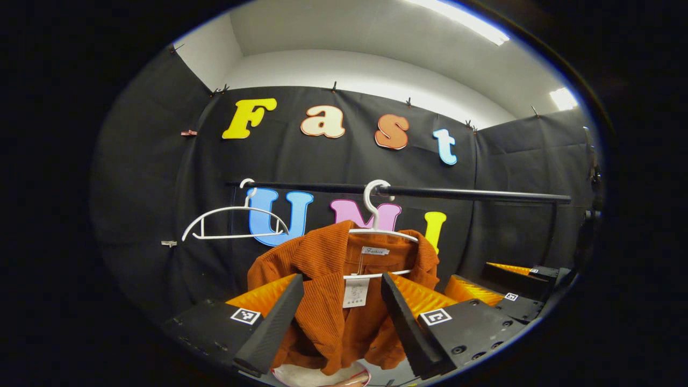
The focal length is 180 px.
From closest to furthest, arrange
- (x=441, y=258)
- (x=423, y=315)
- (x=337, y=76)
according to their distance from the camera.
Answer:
1. (x=423, y=315)
2. (x=441, y=258)
3. (x=337, y=76)

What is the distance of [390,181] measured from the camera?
829mm

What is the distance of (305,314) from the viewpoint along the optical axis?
0.191 metres

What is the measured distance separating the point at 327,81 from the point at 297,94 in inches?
17.23

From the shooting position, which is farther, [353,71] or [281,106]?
[353,71]

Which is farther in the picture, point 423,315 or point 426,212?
point 426,212

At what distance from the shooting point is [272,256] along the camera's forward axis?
225 millimetres

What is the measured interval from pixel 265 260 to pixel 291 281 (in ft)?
0.400

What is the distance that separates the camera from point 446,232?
2.593 ft

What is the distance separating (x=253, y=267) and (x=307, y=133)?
2.610 feet

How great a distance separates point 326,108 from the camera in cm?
86.6

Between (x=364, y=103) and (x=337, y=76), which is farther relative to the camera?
(x=337, y=76)

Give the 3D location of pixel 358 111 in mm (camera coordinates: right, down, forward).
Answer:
(89, -563, 883)

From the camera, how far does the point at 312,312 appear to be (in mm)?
196

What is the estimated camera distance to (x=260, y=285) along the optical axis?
20.4 centimetres

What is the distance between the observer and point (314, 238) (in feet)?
0.789

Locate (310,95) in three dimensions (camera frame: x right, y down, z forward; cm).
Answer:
(-20.2, -71.5, 88.1)

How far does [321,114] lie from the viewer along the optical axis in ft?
2.829

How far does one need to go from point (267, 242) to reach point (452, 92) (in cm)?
226.2

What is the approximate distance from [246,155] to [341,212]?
60.0 centimetres

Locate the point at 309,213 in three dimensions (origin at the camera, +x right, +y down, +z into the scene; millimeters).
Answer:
(-159, 85, 786)

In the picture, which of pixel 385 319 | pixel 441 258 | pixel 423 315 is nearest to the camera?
pixel 423 315

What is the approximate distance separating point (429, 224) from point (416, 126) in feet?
2.120
